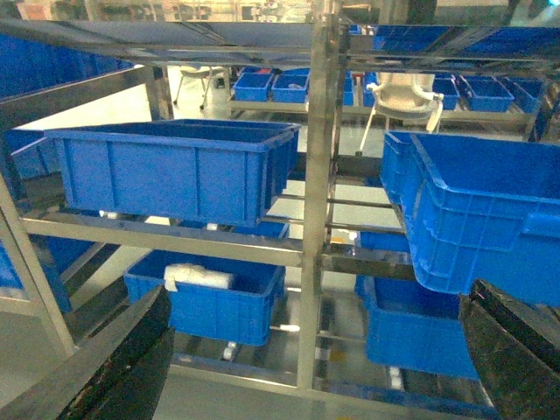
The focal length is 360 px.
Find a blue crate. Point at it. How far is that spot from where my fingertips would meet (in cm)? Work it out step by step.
Where the fingertips would meet: pixel (318, 298), depth ~ 10.0 cm
Blue crate: pixel (199, 174), depth ~ 69.4 cm
Forward = object depth - fingertip depth = 69.4 - 10.0 = 59.4 cm
Right of the fingertips ~ -18.2 cm
Down from the fingertips ~ -10.9 cm
Distance = sqrt(forward**2 + right**2 + down**2) = sqrt(59.4**2 + (-18.2)**2 + (-10.9)**2) = 63.1 cm
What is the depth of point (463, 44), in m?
0.61
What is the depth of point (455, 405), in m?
0.85
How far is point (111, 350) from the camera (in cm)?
7.4
